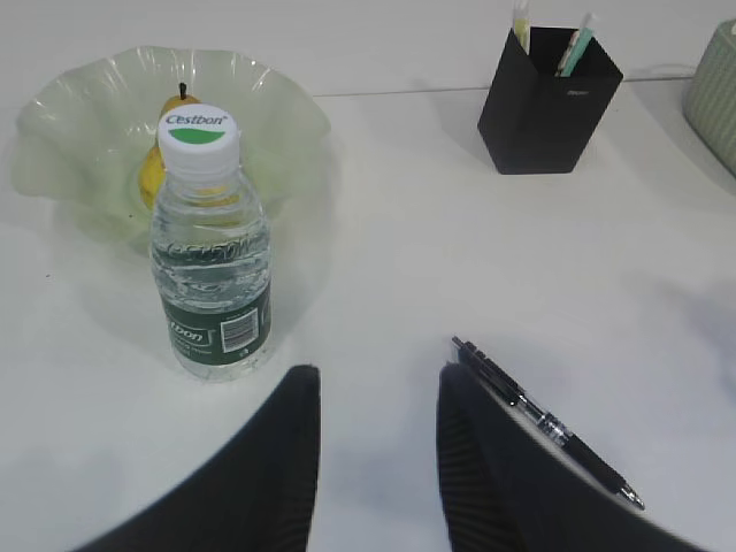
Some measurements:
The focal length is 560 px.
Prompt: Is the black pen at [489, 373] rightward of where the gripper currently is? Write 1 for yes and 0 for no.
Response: 1

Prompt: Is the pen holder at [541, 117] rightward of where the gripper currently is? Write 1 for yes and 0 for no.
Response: 1

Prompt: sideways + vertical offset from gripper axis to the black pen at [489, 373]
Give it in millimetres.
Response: 75 millimetres to the right, 130 millimetres down

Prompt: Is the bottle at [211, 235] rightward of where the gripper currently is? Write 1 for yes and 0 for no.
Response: 0

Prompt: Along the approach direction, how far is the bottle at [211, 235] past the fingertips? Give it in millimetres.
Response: 141 millimetres

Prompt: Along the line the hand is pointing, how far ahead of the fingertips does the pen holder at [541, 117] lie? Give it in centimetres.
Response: 37.4 centimetres

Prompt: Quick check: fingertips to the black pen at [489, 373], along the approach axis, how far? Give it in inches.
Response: 8.5 inches

